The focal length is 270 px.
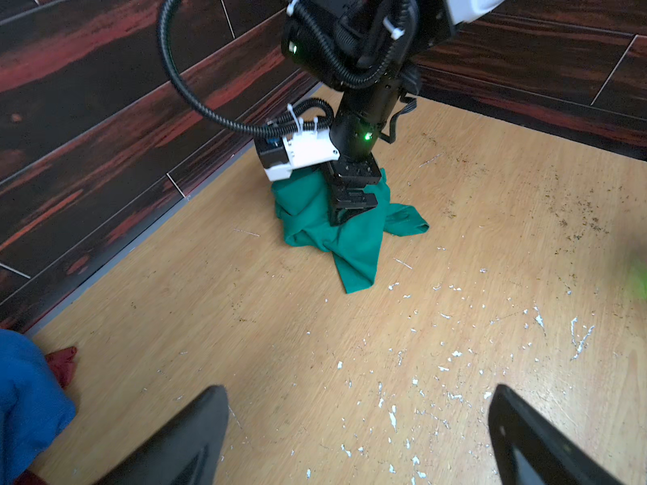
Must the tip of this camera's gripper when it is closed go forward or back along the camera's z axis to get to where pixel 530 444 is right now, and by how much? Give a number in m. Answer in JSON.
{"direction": "back", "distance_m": 0.032}

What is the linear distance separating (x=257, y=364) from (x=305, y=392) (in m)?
0.069

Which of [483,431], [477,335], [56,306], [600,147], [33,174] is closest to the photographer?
[483,431]

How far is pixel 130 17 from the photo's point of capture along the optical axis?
38.3 cm

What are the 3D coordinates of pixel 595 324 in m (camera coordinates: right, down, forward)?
(0.344, 0.097, 0.313)

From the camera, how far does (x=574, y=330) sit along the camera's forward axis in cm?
31.3

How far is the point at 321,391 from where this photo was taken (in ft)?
1.051

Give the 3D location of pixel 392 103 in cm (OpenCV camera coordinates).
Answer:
(7.3, -13.6, 27.9)

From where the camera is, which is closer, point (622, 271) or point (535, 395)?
point (535, 395)

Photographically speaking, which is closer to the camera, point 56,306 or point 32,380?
point 32,380

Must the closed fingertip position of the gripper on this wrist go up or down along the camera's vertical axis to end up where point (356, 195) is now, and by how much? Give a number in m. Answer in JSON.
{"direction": "up", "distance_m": 0.108}

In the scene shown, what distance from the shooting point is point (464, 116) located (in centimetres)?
56.4

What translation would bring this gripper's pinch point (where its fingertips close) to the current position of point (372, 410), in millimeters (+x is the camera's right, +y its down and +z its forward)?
(49, 126, 209)

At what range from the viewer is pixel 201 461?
0.087 m

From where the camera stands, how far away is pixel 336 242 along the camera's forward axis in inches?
15.78

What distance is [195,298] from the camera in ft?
1.347

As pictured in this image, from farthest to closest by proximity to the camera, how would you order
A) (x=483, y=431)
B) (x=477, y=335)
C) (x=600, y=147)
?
(x=600, y=147), (x=477, y=335), (x=483, y=431)

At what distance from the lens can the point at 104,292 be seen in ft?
1.440

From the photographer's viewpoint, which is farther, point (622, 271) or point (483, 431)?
point (622, 271)

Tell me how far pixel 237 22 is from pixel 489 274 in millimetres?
571

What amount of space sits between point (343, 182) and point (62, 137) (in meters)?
0.365

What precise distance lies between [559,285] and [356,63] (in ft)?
1.225

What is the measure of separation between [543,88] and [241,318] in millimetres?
661

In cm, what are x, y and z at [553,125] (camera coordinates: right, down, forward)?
(47.0, -22.4, 51.3)

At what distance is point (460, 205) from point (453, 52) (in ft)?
1.078

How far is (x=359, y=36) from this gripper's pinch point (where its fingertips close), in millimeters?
259

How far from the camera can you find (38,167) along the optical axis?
37.2cm
